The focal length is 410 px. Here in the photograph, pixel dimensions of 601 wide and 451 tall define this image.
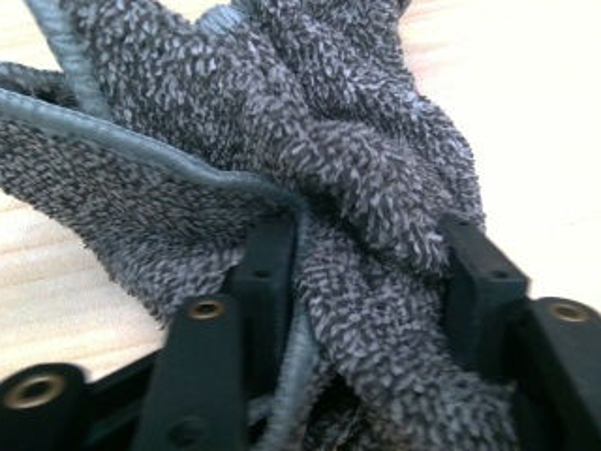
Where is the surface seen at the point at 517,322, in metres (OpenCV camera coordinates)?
(0.038, 0.017, 0.069)

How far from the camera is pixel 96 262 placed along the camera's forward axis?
12.4cm

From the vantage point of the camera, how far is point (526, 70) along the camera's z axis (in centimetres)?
14.3

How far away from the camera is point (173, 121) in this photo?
3.71 inches

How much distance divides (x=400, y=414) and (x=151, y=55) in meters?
0.088

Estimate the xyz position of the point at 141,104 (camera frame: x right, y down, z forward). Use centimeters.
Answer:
(-3.5, -2.7, 9.4)

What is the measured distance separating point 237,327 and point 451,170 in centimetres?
6.4

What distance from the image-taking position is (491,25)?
0.152m

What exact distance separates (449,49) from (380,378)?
128 mm

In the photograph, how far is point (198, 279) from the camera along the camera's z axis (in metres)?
0.092

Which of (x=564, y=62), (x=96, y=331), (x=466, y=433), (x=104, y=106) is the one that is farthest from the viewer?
(x=564, y=62)

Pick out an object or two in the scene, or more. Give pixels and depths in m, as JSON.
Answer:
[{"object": "grey cloth", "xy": [239, 141], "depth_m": 0.093}]

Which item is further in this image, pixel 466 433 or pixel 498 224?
pixel 498 224

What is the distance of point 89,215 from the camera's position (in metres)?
0.097

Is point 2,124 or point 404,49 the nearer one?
point 2,124

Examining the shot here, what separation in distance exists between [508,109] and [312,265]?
9.9 cm

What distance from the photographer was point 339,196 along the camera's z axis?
0.087m

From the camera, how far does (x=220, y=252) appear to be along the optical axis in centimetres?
9.8
